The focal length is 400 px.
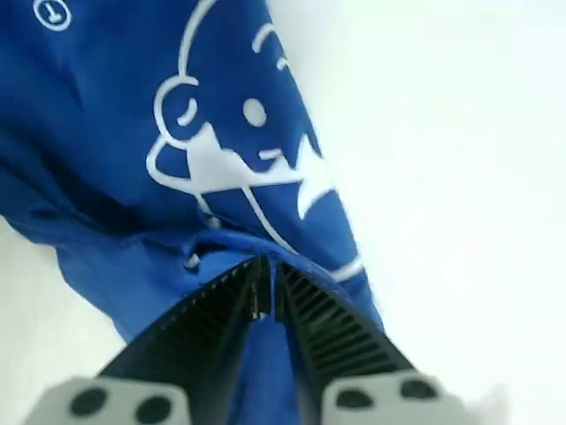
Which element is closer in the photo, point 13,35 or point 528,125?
point 13,35

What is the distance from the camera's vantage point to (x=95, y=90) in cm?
15.5

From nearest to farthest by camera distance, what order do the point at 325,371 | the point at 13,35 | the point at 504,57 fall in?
the point at 325,371, the point at 13,35, the point at 504,57

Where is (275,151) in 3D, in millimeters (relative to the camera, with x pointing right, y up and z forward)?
(-6, 25, 162)

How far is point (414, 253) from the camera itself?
7.93 inches

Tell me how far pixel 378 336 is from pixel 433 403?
2.4 cm

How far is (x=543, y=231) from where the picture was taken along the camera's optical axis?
215 millimetres

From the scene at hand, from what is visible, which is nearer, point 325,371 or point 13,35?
point 325,371

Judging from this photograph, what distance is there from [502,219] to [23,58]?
22.6cm

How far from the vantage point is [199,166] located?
163 millimetres

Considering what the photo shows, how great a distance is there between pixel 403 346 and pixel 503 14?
6.68 inches

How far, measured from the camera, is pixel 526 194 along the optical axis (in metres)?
0.208

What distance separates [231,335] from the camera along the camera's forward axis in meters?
0.098

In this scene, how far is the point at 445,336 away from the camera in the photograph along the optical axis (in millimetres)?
215

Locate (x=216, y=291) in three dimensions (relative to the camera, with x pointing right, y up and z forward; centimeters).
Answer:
(-2.1, -2.2, 11.4)

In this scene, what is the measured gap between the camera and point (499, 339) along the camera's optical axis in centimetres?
22.2

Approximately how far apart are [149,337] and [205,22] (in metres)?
0.120

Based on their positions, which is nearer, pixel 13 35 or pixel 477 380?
pixel 13 35

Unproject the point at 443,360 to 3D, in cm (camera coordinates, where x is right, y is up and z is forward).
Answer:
(8.3, -8.0, 21.8)

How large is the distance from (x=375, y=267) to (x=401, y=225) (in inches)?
0.97

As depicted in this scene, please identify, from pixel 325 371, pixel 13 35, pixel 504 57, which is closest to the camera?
pixel 325 371

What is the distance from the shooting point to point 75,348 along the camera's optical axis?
17.6 cm

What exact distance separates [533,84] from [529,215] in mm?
66
